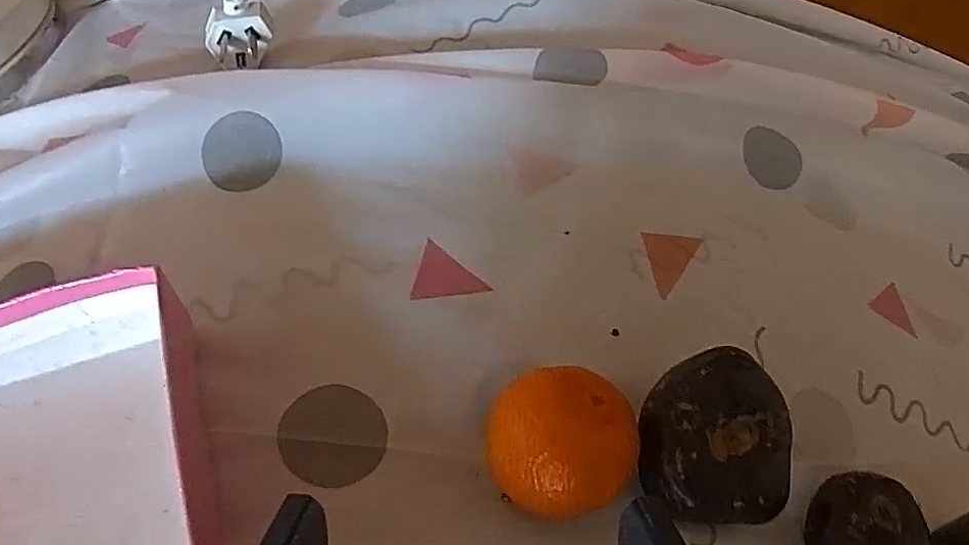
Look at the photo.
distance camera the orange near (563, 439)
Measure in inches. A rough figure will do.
6 inches.

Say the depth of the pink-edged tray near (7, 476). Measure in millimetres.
150 millimetres.

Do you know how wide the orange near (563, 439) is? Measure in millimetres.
37 millimetres.

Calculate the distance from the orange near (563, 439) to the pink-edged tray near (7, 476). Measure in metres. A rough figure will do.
0.16 metres.

